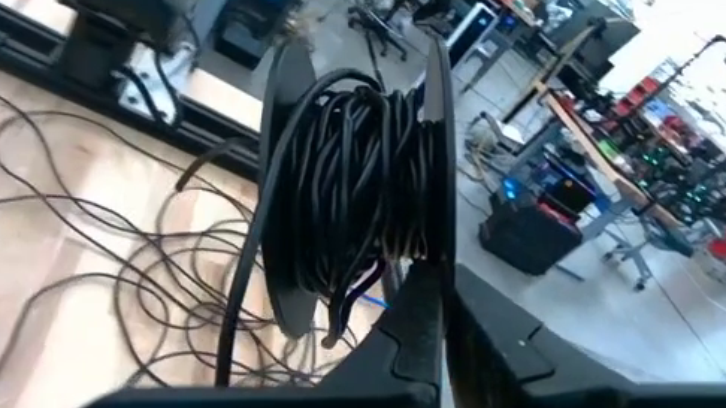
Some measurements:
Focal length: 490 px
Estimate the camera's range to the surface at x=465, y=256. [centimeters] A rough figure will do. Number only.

255

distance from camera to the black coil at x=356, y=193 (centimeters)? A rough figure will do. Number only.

11

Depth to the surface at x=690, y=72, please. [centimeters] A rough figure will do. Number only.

335

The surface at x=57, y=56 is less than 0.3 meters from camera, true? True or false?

false

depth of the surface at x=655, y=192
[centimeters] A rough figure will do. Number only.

296

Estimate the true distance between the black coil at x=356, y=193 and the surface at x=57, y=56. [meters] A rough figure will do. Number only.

0.49

